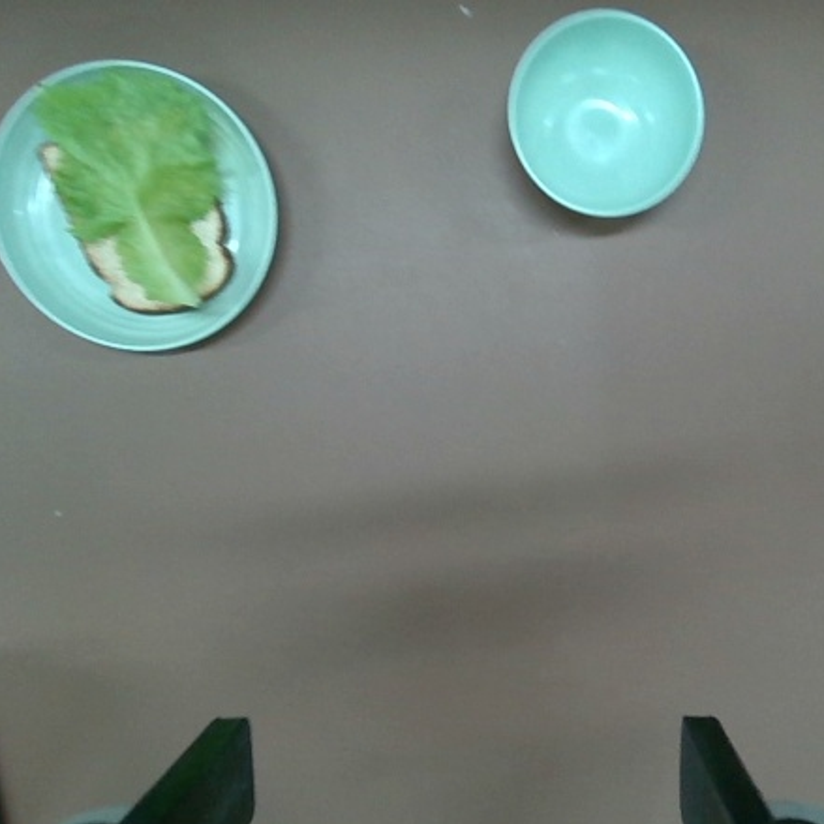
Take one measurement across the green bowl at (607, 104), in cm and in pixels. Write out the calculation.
Physical span ≈ 13.5 cm
Edge pixels: (509, 113), (702, 113)
Span in pixels = 702 - 509 = 193 px
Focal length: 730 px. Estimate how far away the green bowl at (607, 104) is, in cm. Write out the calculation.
Distance = focal length * physical span / span in pixels = 730 * 13.5 / 193 = 51.1 cm
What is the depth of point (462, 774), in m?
0.62
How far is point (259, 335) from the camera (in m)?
0.56
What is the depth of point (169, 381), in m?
0.56
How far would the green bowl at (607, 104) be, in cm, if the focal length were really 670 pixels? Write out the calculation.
Distance = focal length * physical span / span in pixels = 670 * 13.5 / 193 = 46.9 cm
